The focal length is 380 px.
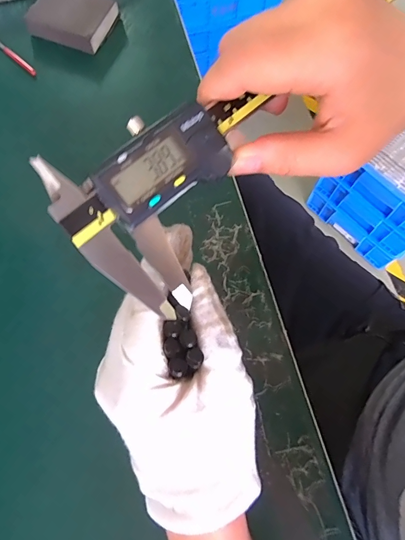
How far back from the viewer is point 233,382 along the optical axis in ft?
0.562

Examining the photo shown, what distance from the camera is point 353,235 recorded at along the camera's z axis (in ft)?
3.545

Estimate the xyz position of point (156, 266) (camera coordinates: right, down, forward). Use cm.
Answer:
(-2.0, -0.2, 16.0)

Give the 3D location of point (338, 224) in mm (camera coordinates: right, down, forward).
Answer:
(373, -131, 1088)

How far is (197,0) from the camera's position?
1.001m

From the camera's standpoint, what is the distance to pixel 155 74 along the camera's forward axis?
428 mm

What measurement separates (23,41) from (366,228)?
884mm

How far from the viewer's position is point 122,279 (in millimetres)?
153

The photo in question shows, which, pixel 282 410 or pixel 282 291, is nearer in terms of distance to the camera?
pixel 282 410

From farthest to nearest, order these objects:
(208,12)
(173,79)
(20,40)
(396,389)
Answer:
(208,12), (20,40), (173,79), (396,389)

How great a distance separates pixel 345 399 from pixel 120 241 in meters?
0.374

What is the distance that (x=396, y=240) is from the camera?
3.215ft

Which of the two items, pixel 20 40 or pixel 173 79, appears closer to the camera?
pixel 173 79

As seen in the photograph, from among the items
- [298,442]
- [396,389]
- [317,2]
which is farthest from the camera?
[396,389]

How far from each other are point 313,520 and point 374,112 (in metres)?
0.281

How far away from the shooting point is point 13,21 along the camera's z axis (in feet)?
1.575

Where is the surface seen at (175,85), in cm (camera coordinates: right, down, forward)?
(-3.3, -22.2, 43.7)

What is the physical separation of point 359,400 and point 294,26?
1.293 ft

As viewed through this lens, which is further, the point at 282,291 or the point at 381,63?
the point at 282,291

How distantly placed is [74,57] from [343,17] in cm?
39.3

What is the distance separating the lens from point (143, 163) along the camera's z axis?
15.2cm

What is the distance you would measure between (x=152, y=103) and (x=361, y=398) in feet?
1.343

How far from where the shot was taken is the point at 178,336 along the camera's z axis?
0.540ft
